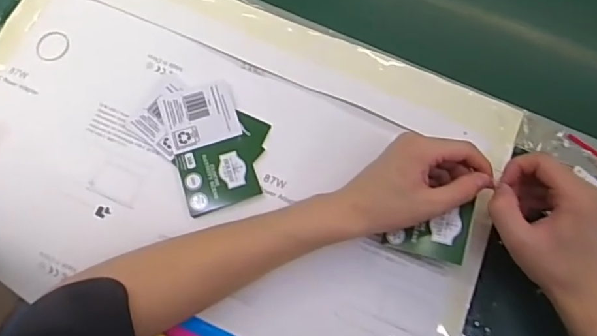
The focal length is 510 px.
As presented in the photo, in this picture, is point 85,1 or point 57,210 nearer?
point 57,210

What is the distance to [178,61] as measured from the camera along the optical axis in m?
0.522

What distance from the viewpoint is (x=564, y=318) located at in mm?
430

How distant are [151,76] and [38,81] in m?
0.119

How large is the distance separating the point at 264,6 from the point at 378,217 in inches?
10.53

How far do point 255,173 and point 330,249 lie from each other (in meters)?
0.100

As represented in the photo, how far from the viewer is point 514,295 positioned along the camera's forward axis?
1.557 feet

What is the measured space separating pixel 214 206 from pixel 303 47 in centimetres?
20.0

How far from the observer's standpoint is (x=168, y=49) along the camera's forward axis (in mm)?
525

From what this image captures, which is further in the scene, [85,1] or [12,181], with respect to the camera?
[85,1]

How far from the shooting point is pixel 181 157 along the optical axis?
0.495 metres

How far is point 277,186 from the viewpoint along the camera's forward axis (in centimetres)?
50.0

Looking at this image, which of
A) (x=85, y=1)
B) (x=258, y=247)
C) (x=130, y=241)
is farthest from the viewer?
(x=85, y=1)

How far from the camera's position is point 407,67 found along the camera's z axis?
1.744ft

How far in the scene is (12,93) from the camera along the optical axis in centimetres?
50.6

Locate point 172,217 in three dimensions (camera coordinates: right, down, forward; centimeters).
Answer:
(-12.1, 4.6, 48.6)

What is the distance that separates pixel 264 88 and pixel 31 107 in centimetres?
24.0

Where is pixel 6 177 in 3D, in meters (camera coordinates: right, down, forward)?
(-0.286, 0.009, 0.485)

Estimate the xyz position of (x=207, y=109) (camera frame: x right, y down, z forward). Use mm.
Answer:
(-93, -60, 507)

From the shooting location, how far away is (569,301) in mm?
423

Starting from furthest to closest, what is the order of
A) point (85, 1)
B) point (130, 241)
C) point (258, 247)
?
point (85, 1) → point (130, 241) → point (258, 247)

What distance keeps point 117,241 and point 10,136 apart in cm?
15.7

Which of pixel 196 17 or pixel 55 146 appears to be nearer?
pixel 55 146
